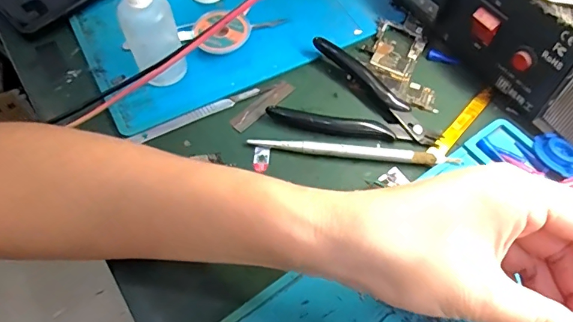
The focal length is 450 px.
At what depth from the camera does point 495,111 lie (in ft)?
1.089

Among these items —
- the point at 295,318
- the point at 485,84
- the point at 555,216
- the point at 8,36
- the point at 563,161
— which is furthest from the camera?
the point at 8,36

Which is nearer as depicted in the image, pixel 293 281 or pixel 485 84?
pixel 293 281

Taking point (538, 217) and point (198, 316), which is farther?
point (198, 316)

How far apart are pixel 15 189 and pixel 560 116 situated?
334 millimetres

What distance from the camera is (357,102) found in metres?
0.339

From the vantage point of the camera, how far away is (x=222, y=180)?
214mm

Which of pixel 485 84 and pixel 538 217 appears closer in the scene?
pixel 538 217

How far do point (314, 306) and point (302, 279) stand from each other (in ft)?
0.056

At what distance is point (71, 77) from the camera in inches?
14.31

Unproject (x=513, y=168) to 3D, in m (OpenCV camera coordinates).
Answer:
(0.100, 0.003, 0.194)

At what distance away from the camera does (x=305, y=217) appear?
0.195 m

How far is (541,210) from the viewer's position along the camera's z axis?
7.25 inches

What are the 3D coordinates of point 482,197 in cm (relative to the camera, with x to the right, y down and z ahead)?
(8.0, 1.5, 18.1)

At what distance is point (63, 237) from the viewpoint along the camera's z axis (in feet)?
0.777

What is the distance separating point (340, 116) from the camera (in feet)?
1.080

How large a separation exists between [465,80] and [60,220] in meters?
0.292

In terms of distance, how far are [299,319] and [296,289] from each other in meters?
0.017

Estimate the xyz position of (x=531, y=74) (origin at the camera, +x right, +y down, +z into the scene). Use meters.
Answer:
(0.164, -0.058, 0.297)

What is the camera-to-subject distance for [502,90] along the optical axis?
323mm

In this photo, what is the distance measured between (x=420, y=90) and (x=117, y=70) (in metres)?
0.236

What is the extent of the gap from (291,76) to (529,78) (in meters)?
0.169

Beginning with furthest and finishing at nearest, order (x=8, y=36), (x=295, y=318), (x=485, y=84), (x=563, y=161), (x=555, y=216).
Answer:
(x=8, y=36), (x=485, y=84), (x=563, y=161), (x=295, y=318), (x=555, y=216)
